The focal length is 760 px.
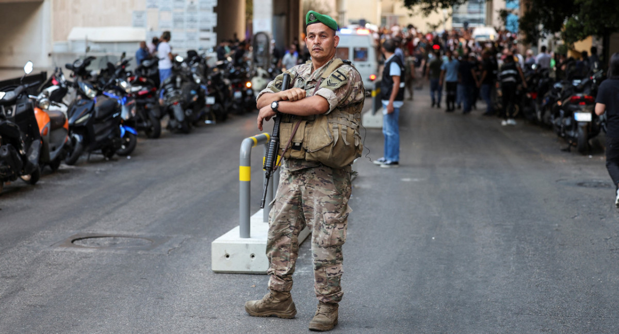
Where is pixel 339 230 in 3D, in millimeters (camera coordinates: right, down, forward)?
(178, 375, 4496)

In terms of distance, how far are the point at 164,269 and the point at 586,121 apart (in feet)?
30.1

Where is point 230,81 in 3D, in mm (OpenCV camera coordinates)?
(-2109, -2288, 20328)

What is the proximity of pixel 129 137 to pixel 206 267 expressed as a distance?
7062 mm

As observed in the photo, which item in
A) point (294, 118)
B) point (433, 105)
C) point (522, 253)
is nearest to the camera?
point (294, 118)

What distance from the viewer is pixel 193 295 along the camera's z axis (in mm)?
5281

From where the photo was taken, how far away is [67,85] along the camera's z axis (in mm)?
11570

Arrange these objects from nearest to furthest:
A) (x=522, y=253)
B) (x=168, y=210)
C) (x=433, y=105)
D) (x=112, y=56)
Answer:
(x=522, y=253), (x=168, y=210), (x=112, y=56), (x=433, y=105)

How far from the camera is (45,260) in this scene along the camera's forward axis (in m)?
6.15

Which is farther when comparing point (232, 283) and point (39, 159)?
point (39, 159)

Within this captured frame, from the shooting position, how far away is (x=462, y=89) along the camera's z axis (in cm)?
2359

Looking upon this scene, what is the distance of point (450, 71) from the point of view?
78.9ft

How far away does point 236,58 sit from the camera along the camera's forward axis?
71.4 feet

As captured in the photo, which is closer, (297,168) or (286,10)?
(297,168)

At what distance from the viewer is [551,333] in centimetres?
459

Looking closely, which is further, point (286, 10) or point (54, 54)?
point (286, 10)

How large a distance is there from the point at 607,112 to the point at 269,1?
1060 inches

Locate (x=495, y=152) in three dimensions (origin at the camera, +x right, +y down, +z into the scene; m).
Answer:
(3.39, -0.26, 13.90)

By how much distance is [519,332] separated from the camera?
4.61m

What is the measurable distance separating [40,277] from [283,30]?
1764 inches

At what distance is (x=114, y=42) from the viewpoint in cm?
2825

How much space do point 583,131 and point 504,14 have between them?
33.2 feet

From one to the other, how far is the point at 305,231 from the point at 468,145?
29.2 feet
